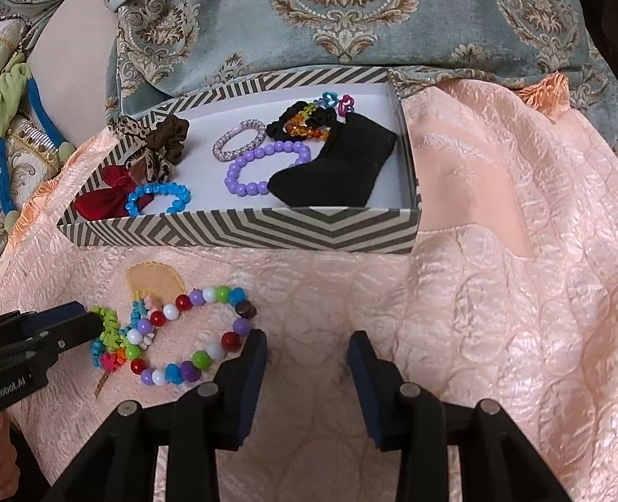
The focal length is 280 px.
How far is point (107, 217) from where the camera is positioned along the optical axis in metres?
0.20

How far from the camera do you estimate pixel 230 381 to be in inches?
3.18

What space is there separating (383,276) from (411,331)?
0.03 meters

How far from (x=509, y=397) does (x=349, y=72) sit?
1.039 feet

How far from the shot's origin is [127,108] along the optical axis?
37.7 centimetres

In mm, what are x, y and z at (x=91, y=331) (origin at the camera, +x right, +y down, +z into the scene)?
(-146, 51, 134)

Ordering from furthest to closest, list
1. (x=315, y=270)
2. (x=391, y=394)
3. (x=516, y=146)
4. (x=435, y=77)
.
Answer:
(x=435, y=77), (x=516, y=146), (x=315, y=270), (x=391, y=394)

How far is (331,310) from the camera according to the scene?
13.2 cm

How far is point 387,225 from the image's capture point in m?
0.13

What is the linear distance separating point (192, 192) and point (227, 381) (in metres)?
0.18

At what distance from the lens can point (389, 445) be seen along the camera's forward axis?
2.28 inches

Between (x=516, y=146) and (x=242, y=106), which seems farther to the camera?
(x=242, y=106)

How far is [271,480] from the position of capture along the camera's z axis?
0.08 meters

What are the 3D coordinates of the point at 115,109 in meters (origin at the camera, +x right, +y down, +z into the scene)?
(-0.375, -0.285, 0.385)

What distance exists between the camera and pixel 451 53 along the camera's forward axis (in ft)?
0.83

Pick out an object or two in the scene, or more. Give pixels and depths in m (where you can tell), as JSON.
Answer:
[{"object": "striped box", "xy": [245, 229], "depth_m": 0.150}, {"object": "blue-grey patterned cushion", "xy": [361, 15]}, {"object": "green-blue coiled hair tie", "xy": [111, 333]}, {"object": "multicoloured bead bracelet", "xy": [196, 333]}, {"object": "pink quilted cloth", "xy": [518, 275], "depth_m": 0.118}, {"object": "black pouch", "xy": [340, 171], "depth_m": 0.148}]

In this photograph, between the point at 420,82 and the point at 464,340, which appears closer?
the point at 464,340

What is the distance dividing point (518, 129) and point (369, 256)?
20.2 centimetres
